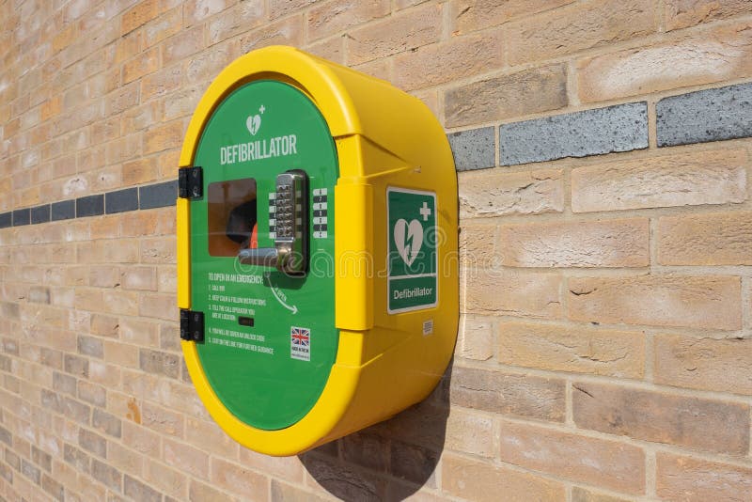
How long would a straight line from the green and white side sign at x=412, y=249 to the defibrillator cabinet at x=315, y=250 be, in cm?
distance from the green and white side sign at x=412, y=249 to the defibrillator cabinet at x=315, y=250 is roughly 12.4 cm

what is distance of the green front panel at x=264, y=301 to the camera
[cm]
In camera coordinates, the green front panel at x=264, y=301 has a depth of 108.6 cm.

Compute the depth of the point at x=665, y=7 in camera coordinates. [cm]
The estimated depth of the point at x=665, y=7 from the camera is 95.3 cm.

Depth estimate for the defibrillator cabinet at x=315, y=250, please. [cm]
The defibrillator cabinet at x=315, y=250 has a depth from the camera of 101.6 cm.

